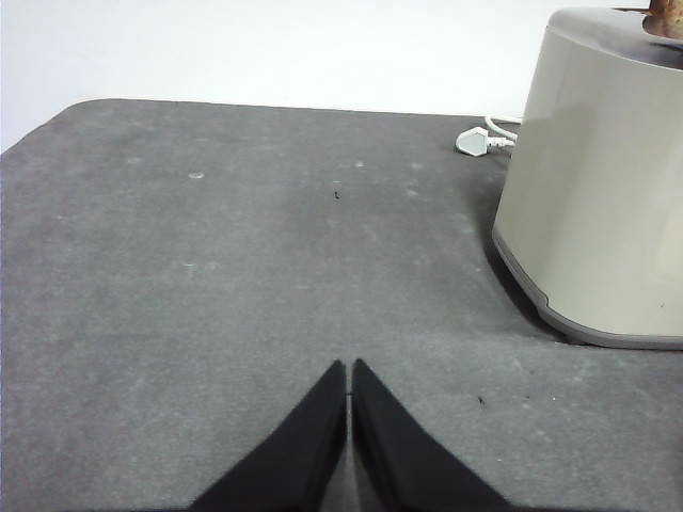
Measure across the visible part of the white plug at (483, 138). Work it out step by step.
True size ≈ 3.1 cm
Edge pixels: (480, 127), (487, 151)
Apparent size = sqrt((487 - 480)^2 + (151 - 127)^2) = 25 px
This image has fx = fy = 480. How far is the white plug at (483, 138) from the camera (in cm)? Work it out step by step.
Distance from the camera = focal length * true size / apparent size = 480 * 3.1 / 25 = 59.5 cm
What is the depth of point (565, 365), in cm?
29.9
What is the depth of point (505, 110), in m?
0.742
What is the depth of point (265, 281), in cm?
35.2
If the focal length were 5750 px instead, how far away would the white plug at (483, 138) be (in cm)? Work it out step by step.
Distance from the camera = focal length * true size / apparent size = 5750 * 3.1 / 25 = 713.0 cm
